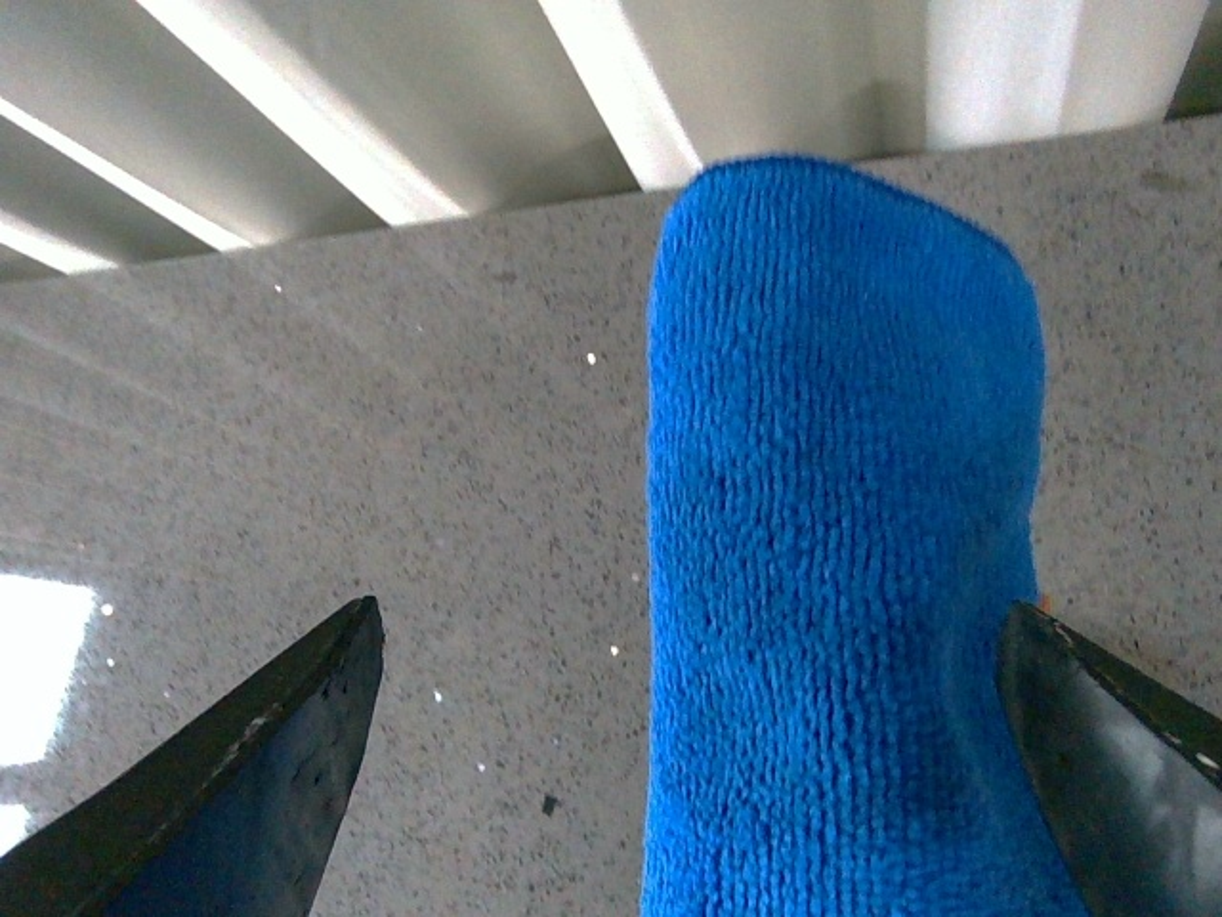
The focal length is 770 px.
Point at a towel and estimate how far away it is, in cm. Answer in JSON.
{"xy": [846, 348], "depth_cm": 11.7}
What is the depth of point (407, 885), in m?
0.306
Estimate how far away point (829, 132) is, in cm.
35.3
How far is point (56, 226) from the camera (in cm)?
50.1
